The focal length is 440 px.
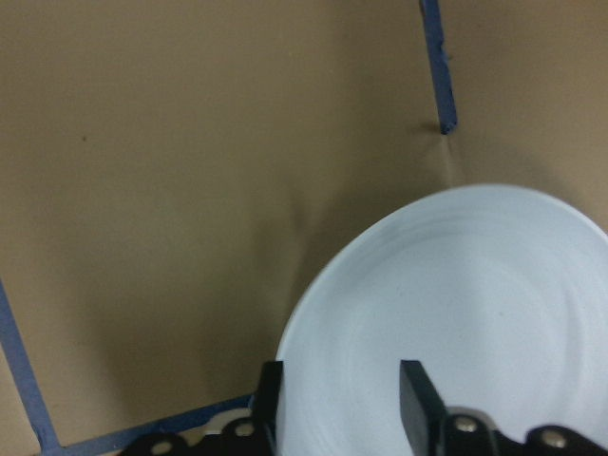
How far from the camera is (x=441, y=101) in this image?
237mm

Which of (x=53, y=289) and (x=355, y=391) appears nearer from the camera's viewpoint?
(x=53, y=289)

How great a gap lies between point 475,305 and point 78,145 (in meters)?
0.226

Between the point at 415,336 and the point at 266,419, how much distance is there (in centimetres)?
15.4

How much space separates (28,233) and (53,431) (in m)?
0.111

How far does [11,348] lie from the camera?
9.06 inches

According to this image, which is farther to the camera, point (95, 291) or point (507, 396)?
point (507, 396)

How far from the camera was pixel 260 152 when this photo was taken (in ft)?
0.753

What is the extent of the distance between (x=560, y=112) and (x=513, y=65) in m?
0.039

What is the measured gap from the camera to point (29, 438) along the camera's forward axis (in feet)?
0.788

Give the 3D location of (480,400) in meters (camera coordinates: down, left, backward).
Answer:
(0.103, -0.100, -0.263)

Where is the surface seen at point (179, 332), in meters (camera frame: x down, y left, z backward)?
(0.057, 0.072, -0.241)

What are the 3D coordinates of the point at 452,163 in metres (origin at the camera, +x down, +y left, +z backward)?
(-0.035, -0.077, -0.245)

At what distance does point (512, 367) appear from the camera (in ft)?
0.860

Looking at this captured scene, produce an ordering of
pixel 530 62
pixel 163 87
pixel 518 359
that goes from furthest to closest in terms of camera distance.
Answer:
1. pixel 518 359
2. pixel 530 62
3. pixel 163 87

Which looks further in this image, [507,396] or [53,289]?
[507,396]

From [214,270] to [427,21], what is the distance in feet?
0.561

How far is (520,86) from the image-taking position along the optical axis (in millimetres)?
242

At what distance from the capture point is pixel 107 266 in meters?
0.230

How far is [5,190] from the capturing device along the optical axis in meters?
0.216

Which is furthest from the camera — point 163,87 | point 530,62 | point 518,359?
point 518,359

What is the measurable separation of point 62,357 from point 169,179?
0.112 meters

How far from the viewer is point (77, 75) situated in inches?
8.31
